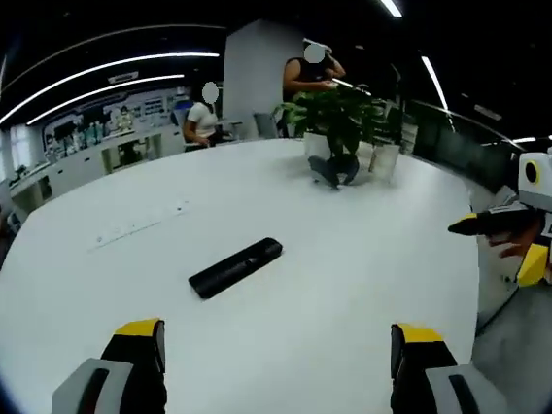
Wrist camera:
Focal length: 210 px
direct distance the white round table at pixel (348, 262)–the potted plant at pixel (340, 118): 452 millimetres
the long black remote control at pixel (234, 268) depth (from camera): 271 millimetres
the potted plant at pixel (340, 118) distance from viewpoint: 563 millimetres
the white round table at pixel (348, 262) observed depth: 301 millimetres
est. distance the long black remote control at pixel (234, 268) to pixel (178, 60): 5129 millimetres
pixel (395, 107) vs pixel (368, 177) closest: pixel (368, 177)
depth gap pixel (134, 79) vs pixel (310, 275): 2875 millimetres
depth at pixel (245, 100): 2565 millimetres
